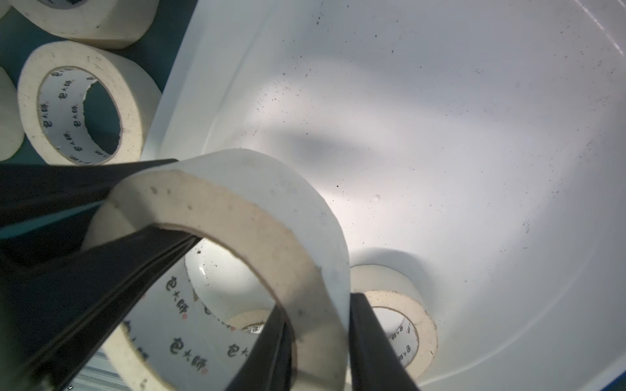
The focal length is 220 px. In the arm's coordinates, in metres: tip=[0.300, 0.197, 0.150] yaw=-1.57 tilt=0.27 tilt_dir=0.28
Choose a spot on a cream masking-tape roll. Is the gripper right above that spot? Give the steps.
Cream masking-tape roll: pixel (64, 65)
Spot straight below the gripper: (312, 314)
Gap right in the picture ~ -0.220 m
Gap up in the picture ~ 0.126 m
Picture right, in the arm's axes = (cos(yaw), sin(yaw)) = (cos(-1.57), sin(-1.57)) = (0.001, -1.000)
Picture up, in the arm's axes = (-sin(yaw), cos(yaw)) = (1.000, 0.001)
Move = gap right * picture right + gap up * picture up = -0.220 * (0.001, -1.000) + 0.126 * (1.000, 0.001) = (0.126, 0.220) m
Goal = tip + move = (0.300, 0.197) + (0.126, 0.220) = (0.426, 0.417) m
Length of the move = sqrt(0.126**2 + 0.220**2) = 0.254 m
Lined up (within 0.02 m)? 0.254 >= 0.02, so no
